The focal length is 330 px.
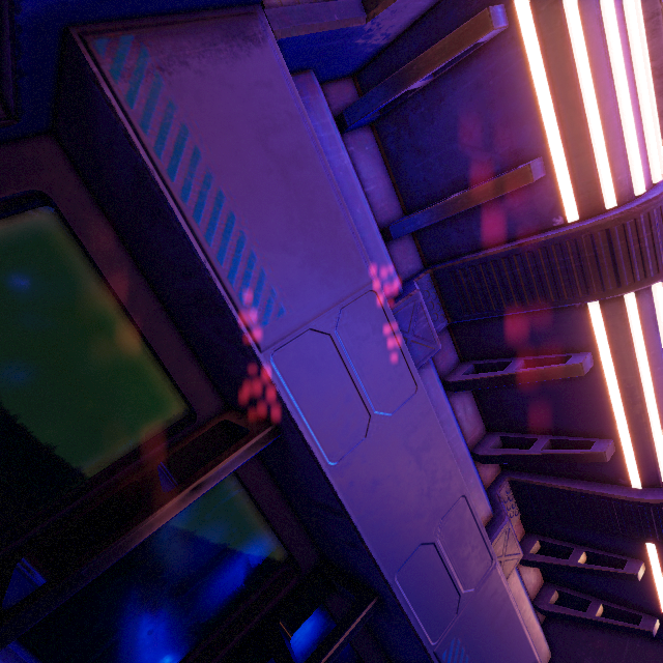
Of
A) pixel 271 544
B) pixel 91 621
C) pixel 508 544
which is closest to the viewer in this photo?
pixel 91 621

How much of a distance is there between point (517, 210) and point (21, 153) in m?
2.30

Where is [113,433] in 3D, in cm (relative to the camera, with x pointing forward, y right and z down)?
(163, -108, 50)

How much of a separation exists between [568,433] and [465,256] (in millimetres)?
1436

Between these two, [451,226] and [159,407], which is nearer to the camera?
[159,407]

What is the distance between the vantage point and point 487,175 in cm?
181

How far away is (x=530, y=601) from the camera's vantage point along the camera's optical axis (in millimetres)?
3049

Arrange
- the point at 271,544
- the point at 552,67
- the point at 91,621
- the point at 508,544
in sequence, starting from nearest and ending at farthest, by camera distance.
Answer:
the point at 552,67, the point at 91,621, the point at 271,544, the point at 508,544

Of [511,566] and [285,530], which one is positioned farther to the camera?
[511,566]

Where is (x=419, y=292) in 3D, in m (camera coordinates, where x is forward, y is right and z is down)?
(1.91, 0.50, -0.22)

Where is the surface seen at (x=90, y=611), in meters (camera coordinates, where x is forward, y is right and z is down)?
(1.61, -1.17, 1.36)

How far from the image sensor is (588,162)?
158cm

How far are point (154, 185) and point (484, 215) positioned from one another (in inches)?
66.7

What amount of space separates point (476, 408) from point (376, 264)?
4.91 ft

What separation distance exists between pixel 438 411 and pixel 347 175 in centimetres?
153

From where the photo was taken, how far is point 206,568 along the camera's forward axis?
1875 millimetres

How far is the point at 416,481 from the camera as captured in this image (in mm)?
1678

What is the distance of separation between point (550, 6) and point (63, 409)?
9.13ft

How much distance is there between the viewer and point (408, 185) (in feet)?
6.80

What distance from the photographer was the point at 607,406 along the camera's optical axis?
206 cm

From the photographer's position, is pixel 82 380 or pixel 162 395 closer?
pixel 82 380

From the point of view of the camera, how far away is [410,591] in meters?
1.68

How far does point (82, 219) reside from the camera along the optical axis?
4.61ft
